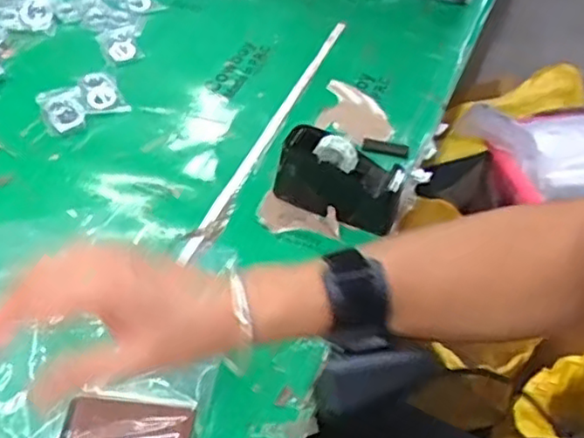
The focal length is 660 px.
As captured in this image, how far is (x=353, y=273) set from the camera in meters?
0.38

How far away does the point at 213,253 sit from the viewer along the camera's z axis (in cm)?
55.9

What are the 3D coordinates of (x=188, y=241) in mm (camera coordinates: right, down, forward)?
(-92, 20, 585)

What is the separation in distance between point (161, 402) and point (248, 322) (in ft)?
0.38

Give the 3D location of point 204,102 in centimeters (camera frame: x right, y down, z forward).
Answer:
(-9.5, -12.7, 72.0)

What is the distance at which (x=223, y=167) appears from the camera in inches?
25.37

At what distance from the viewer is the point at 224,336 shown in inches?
14.77

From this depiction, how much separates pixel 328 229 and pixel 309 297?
0.747 feet

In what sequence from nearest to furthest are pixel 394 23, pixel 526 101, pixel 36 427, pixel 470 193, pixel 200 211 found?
pixel 36 427, pixel 200 211, pixel 394 23, pixel 470 193, pixel 526 101

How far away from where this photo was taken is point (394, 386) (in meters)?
0.38

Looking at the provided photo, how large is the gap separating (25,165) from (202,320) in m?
0.34

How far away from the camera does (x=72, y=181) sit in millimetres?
624

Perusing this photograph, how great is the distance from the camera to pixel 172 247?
0.58 metres

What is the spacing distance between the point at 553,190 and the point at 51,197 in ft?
1.94

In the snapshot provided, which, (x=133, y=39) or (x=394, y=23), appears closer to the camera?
(x=133, y=39)

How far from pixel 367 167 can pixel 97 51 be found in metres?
0.36

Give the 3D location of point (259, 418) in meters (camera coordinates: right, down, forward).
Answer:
(-0.024, 0.146, 0.483)

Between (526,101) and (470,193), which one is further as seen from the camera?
(526,101)

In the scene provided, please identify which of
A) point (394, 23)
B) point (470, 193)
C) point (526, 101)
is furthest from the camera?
point (526, 101)

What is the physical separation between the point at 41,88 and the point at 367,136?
352mm

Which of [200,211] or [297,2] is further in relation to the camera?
[297,2]

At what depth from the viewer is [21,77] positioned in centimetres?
71.5

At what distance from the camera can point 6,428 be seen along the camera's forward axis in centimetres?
44.0
